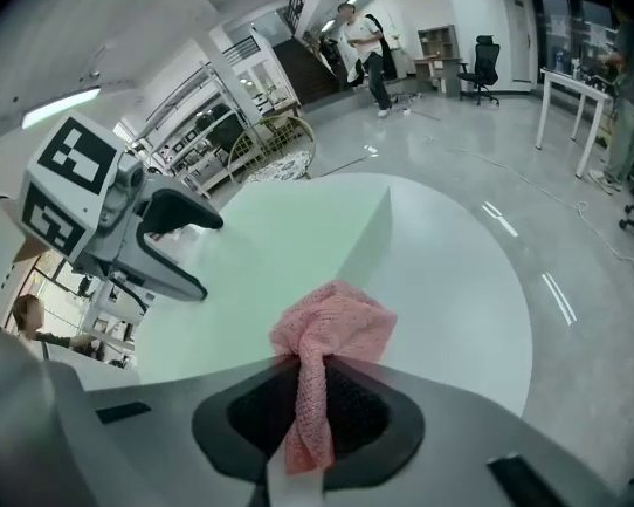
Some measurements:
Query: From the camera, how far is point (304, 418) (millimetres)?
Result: 84
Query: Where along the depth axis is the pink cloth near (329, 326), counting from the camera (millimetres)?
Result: 100
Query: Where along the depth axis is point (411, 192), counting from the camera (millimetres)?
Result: 209
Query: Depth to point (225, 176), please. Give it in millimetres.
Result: 2983
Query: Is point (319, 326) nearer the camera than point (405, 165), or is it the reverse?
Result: point (319, 326)
